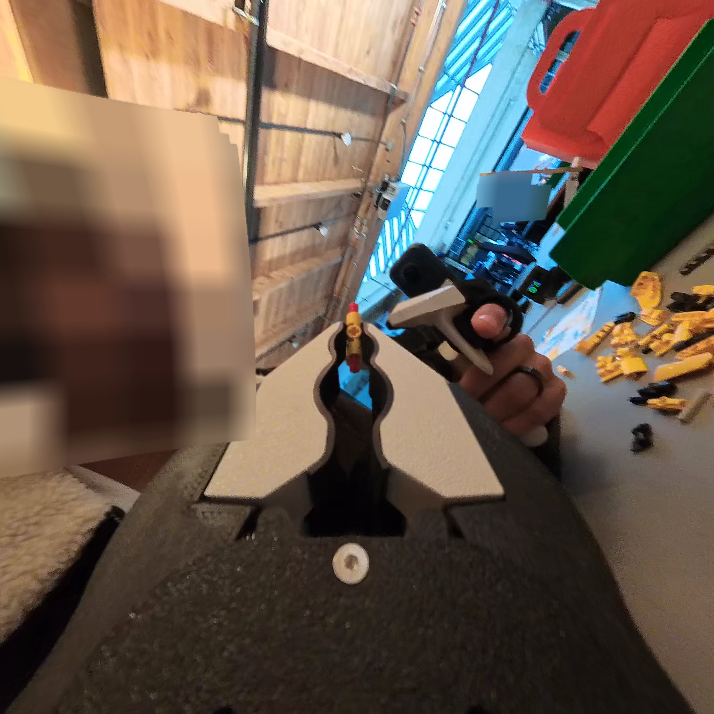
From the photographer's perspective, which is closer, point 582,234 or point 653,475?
point 653,475

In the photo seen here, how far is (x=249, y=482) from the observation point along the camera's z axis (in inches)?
2.61

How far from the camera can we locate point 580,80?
2.182 feet

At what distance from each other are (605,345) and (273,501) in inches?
16.00

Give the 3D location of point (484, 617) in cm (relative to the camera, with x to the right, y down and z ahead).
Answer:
(1.9, 3.8, 4.4)

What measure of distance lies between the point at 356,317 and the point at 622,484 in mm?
217

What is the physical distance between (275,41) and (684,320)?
3.379 m

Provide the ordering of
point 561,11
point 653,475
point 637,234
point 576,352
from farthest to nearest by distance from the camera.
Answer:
1. point 561,11
2. point 576,352
3. point 637,234
4. point 653,475

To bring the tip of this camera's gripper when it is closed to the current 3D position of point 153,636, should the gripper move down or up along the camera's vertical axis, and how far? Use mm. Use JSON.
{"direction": "down", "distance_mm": 54}

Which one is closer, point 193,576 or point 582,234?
point 193,576

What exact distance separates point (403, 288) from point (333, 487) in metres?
0.241

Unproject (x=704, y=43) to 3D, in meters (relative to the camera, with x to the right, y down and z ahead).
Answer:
(0.419, -0.378, 0.361)

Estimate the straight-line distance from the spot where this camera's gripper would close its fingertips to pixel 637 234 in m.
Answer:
0.379

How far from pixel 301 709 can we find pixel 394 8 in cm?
545.0

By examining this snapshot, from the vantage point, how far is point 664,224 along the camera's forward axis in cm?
31.8

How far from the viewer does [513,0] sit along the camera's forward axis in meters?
4.505

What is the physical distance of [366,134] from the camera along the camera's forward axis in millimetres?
4456

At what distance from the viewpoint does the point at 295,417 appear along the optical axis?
3.27 inches

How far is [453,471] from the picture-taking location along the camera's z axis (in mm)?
69

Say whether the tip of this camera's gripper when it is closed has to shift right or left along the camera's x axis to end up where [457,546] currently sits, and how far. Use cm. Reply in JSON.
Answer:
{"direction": "right", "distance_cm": 1.8}

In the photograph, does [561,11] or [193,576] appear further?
[561,11]

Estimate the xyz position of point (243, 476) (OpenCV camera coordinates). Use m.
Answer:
(-0.026, 0.027, 0.068)

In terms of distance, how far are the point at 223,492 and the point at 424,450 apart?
0.047 meters

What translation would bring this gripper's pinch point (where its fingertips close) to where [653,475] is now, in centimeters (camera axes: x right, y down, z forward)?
(18.6, 8.9, 3.4)

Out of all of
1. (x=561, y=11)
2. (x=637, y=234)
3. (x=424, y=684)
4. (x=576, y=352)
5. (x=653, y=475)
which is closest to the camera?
(x=424, y=684)

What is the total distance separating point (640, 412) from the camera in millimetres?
228

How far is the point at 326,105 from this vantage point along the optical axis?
3517 mm
